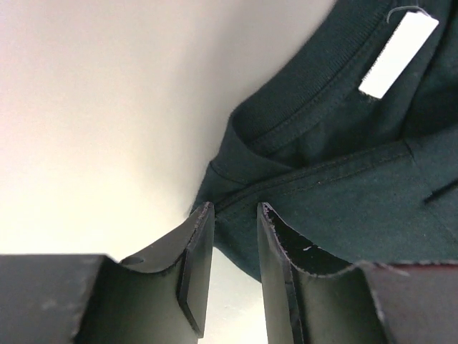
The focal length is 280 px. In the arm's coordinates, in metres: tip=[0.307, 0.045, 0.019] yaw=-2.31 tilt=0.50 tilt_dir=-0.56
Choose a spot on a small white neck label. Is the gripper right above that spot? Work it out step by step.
Small white neck label: at (417, 25)
Where the gripper would land: (234, 208)
Gap right in the picture: about 0.069 m
Gap up in the picture: about 0.085 m
Picture right, in the arm's axes = (cos(yaw), sin(yaw)) = (cos(-2.31), sin(-2.31)) = (-0.674, -0.739)
Picture up, in the arm's axes = (-sin(yaw), cos(yaw)) = (0.739, -0.674)
Move = gap right * picture right + gap up * picture up = 0.069 * (-0.674, -0.739) + 0.085 * (0.739, -0.674) = (0.016, -0.108) m
Goal = tip + move = (0.307, 0.045) + (0.016, -0.108) = (0.323, -0.063) m
Length of the move = sqrt(0.016^2 + (-0.108)^2) = 0.109 m
Lined up (within 0.02 m)? 0.109 >= 0.02, so no
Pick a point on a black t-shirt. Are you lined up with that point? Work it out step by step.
Black t-shirt: at (356, 168)
Where the gripper would land: (234, 208)
Gap right in the picture: about 0.057 m
Gap up in the picture: about 0.029 m
Picture right, in the arm's axes = (cos(yaw), sin(yaw)) = (cos(-2.31), sin(-2.31)) = (-0.674, -0.739)
Picture up, in the arm's axes = (-sin(yaw), cos(yaw)) = (0.739, -0.674)
Move = gap right * picture right + gap up * picture up = 0.057 * (-0.674, -0.739) + 0.029 * (0.739, -0.674) = (-0.017, -0.062) m
Goal = tip + move = (0.307, 0.045) + (-0.017, -0.062) = (0.290, -0.017) m
Length of the move = sqrt((-0.017)^2 + (-0.062)^2) = 0.064 m
Lined up (within 0.02 m)? 0.064 >= 0.02, so no
